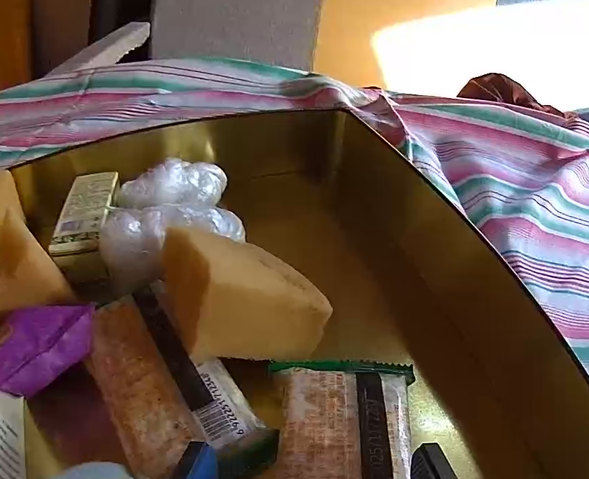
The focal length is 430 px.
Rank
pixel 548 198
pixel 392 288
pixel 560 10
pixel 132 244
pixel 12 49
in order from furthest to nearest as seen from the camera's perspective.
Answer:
pixel 12 49, pixel 560 10, pixel 548 198, pixel 392 288, pixel 132 244

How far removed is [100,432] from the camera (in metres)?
0.155

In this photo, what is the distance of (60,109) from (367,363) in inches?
17.05

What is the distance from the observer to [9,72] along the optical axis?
96.4 centimetres

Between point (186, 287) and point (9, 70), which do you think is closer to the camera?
point (186, 287)

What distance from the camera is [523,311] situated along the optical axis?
16.7 cm

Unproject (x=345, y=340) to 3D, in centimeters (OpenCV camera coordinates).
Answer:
(2.5, 4.9, 20.4)

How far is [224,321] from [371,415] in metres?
0.063

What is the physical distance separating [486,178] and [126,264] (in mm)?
294

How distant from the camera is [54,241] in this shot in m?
0.207

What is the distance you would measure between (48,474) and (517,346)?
8.36 inches

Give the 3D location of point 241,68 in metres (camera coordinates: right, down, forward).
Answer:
(-0.061, -0.201, 0.470)

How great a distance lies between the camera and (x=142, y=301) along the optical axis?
18.7 cm

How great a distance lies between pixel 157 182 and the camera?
0.794 ft

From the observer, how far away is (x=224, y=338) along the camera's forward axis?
158mm

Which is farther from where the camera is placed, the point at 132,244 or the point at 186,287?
the point at 132,244

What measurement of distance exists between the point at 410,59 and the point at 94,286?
2.920 ft

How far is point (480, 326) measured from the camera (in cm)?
19.5

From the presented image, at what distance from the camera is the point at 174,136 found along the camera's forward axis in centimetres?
26.9

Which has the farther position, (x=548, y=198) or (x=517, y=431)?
(x=548, y=198)

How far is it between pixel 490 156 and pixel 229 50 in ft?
2.318

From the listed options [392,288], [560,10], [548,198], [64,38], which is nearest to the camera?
[392,288]

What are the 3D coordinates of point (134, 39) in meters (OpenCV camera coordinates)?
(-0.336, -0.445, 0.811)
